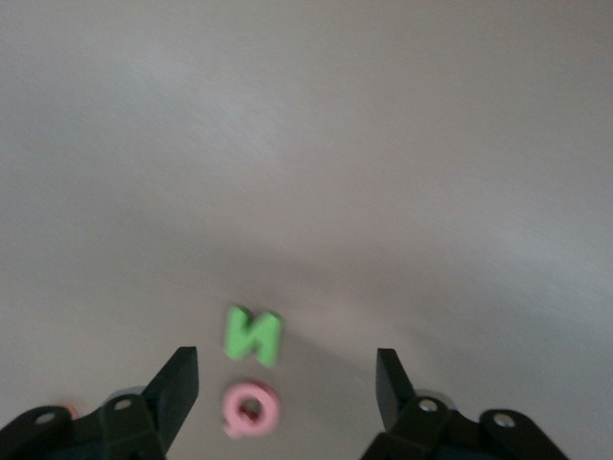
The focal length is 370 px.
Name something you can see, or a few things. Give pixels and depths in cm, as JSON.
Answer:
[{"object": "pink letter", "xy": [252, 408], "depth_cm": 23.7}]

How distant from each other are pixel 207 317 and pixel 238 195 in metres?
0.080

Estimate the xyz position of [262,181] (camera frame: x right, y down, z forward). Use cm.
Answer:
(-2.8, -3.2, 22.4)

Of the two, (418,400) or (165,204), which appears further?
(165,204)

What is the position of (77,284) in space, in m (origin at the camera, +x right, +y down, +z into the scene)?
(-0.152, 0.033, 0.241)

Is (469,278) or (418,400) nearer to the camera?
(418,400)

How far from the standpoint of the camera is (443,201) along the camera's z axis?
217mm

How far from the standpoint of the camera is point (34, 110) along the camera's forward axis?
0.232 meters

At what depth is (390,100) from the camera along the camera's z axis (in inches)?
8.42

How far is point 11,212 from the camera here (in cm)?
24.0

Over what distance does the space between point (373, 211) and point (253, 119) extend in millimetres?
90

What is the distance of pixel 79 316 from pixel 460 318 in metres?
0.244

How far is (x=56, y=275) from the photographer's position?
0.242 meters

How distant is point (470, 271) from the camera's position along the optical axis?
21.9 cm

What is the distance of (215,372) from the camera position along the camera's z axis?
9.42 inches

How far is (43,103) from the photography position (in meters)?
0.231

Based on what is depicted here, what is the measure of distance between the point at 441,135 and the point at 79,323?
10.16 inches
